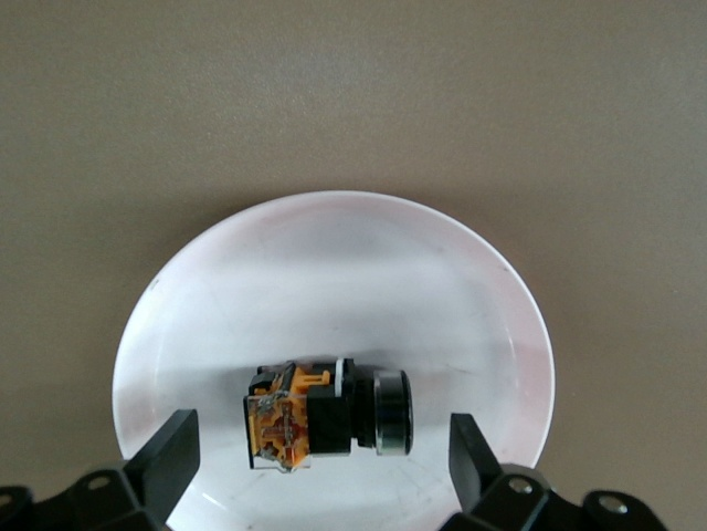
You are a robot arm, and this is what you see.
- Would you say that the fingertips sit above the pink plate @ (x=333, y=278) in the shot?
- No.
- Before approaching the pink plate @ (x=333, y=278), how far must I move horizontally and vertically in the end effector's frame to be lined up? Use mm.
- Move the gripper 1 millimetre right and 53 millimetres up.
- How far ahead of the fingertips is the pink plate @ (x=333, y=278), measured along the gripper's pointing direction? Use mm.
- Roughly 25 millimetres ahead of the tips.
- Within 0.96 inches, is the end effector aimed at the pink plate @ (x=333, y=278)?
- No
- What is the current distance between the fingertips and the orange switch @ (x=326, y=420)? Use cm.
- Distance is 0.4 centimetres.
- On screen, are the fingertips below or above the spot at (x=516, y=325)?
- The fingertips appear below the spot at (x=516, y=325) in the picture.
